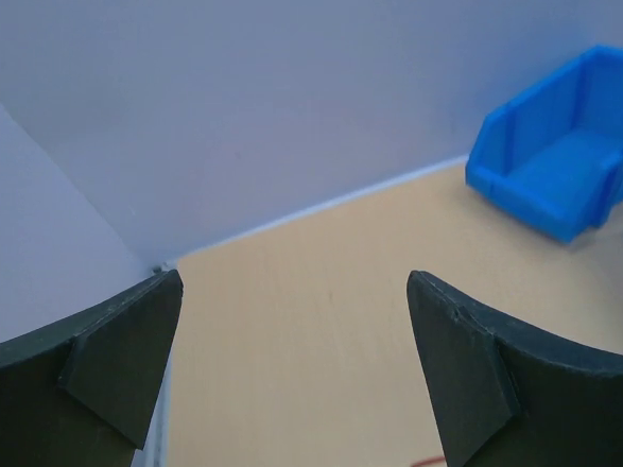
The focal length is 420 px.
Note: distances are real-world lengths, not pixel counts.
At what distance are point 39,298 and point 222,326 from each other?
0.685ft

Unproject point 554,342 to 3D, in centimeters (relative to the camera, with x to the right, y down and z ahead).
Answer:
(4.9, 2.2, 8.3)

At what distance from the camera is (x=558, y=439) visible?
0.209 feet

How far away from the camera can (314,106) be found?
535 mm

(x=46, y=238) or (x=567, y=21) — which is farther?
(x=567, y=21)

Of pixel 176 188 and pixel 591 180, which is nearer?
pixel 591 180

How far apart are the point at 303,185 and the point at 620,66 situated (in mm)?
437

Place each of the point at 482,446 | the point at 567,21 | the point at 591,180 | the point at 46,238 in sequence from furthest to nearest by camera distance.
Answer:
the point at 567,21 > the point at 46,238 > the point at 591,180 > the point at 482,446

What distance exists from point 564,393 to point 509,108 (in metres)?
0.522

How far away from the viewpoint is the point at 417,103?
0.559 m

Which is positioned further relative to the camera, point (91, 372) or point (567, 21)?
point (567, 21)

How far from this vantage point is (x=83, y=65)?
1.475 feet

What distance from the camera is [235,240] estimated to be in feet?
2.119

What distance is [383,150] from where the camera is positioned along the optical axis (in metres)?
0.599

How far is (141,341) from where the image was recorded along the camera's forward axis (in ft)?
0.383

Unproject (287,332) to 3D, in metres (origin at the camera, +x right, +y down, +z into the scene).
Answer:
(-0.030, 0.121, 0.506)

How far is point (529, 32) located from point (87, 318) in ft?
1.972

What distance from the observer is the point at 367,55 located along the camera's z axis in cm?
50.2

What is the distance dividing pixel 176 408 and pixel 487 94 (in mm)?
568

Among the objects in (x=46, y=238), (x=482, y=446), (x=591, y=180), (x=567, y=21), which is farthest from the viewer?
(x=567, y=21)

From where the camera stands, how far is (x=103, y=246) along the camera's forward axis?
0.560 metres

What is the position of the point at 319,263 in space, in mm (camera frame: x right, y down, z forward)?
(11, 41, 566)

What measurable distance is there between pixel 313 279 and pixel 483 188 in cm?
24.8
